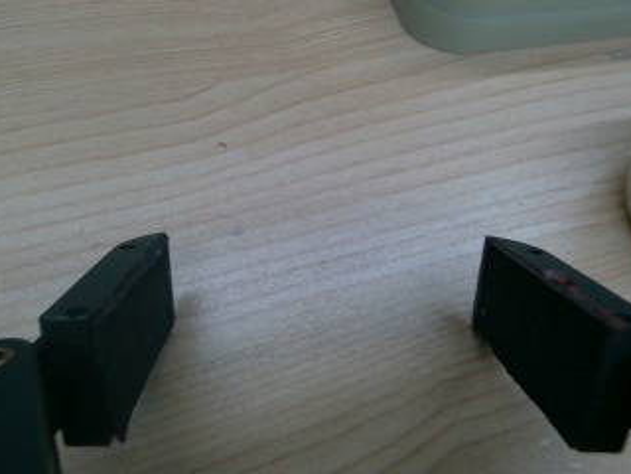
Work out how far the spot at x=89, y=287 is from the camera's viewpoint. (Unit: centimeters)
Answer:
6.6 centimeters
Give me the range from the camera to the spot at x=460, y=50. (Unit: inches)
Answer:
6.0 inches
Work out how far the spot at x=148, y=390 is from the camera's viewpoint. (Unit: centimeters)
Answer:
9.4 centimeters
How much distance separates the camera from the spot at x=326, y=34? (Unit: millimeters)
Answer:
156 millimeters
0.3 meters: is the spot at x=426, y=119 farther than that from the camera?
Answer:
no
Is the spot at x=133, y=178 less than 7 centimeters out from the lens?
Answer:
no
